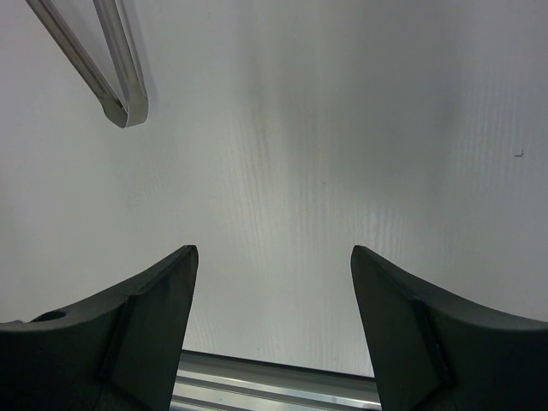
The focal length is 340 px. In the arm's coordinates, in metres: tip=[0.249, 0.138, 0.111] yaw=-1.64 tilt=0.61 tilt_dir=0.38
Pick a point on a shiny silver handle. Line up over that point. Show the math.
Shiny silver handle: at (126, 111)
Where the gripper would land: (315, 193)
Offset right in the picture ~ -0.140 m
Offset up in the picture ~ 0.056 m
Picture right, in the arm's axes = (cos(yaw), sin(yaw)) = (cos(-1.64), sin(-1.64)) = (-0.069, -0.998)
Picture up, in the arm's axes = (-sin(yaw), cos(yaw)) = (0.998, -0.069)
Move = offset right * picture right + offset up * picture up = -0.140 * (-0.069, -0.998) + 0.056 * (0.998, -0.069) = (0.066, 0.136) m
Goal = tip + move = (0.249, 0.138) + (0.066, 0.136) = (0.315, 0.274) m
Distance to move = sqrt(0.066**2 + 0.136**2) = 0.151 m
Already lined up (within 0.02 m)? 0.151 >= 0.02, so no
